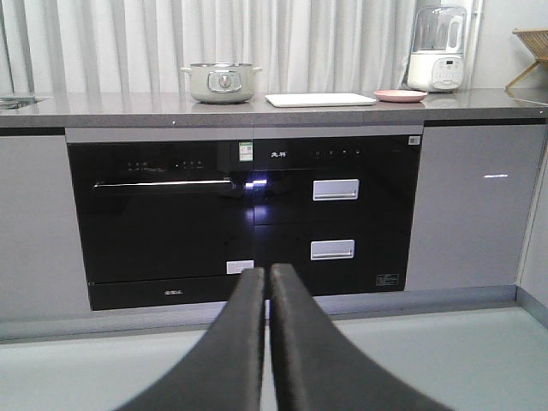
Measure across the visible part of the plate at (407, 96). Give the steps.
Real span: about 17.4 cm
Edges: (377, 96), (425, 96)
Span in the image = 425 - 377 = 48 px
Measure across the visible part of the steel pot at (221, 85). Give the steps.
Real span: about 14.6 cm
Edges: (221, 62), (221, 103)
Span in the image = 103 - 62 = 41 px
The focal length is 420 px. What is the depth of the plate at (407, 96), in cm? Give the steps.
Distance = focal length * real span / span in the image = 420 * 17.4 / 48 = 152.2 cm
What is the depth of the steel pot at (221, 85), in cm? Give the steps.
Distance = focal length * real span / span in the image = 420 * 14.6 / 41 = 149.6 cm
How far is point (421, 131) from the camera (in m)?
1.46
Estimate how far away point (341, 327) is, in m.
1.62
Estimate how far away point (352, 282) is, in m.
1.63
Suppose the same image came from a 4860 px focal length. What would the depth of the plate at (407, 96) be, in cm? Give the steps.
Distance = focal length * real span / span in the image = 4860 * 17.4 / 48 = 1761.8 cm
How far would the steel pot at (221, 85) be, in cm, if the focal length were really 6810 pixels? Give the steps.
Distance = focal length * real span / span in the image = 6810 * 14.6 / 41 = 2425.0 cm
